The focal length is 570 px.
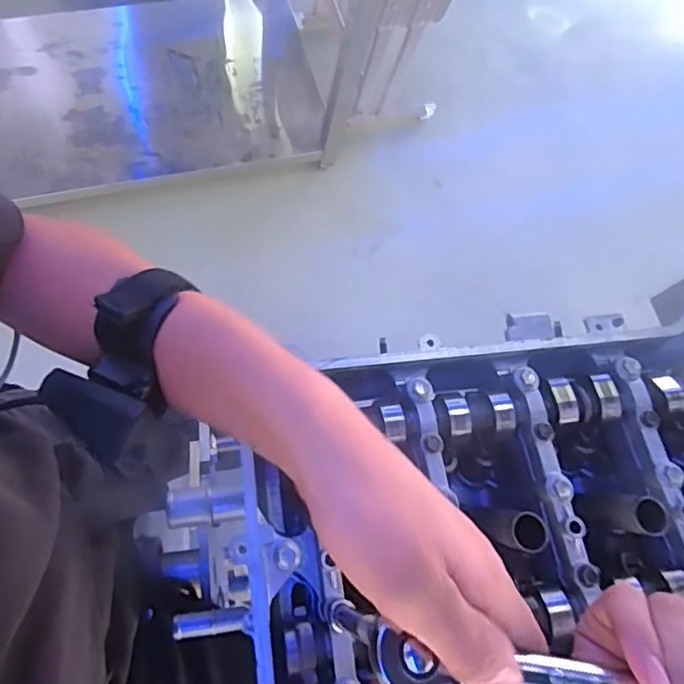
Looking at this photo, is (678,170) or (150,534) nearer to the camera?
(150,534)

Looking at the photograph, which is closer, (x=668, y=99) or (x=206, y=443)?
(x=206, y=443)

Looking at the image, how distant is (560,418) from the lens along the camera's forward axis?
0.49 m

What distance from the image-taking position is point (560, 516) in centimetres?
45.6

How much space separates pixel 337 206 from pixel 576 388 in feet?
3.94

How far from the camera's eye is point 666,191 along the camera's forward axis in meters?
2.14

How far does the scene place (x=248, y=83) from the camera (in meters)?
1.61

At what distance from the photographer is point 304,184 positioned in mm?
1585

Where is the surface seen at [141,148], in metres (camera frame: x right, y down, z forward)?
(-0.572, -0.554, 1.492)

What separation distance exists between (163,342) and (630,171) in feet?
7.27

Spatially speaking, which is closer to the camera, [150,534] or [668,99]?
[150,534]

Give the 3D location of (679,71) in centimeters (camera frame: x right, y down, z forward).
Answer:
(123.8, -101.1, 210.3)

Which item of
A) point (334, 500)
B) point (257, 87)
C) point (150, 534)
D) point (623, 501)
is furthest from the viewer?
point (257, 87)

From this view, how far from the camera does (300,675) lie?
40.7cm

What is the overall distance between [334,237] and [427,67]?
0.68 meters

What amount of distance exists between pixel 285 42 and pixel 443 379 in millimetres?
1554

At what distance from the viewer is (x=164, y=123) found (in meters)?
1.46

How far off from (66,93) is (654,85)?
2.04 metres

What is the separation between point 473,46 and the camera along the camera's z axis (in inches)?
73.17

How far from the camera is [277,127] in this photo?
159.3 cm

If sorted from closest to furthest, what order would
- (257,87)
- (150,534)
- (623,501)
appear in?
(623,501), (150,534), (257,87)

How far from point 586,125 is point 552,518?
6.300 feet

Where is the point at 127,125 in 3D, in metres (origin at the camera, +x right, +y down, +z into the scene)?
(-0.613, -0.619, 1.484)
